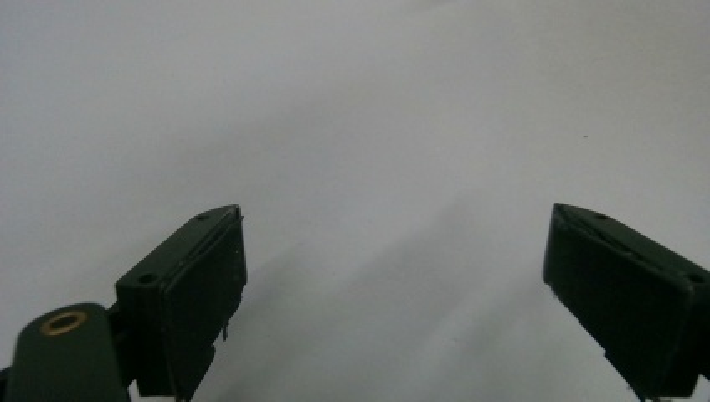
Query: Do you think point [385, 257] or point [370, 154] is closer to the camera?
1. point [370, 154] 2. point [385, 257]
Result: 2
Query: Next, the distance between point [640, 223] and point [240, 139].
1. 9 cm 2. 5 cm 3. 16 cm
Result: 3
Query: Let me know the depth of point [270, 175].
1. 22 cm 2. 14 cm 3. 34 cm
Result: 2
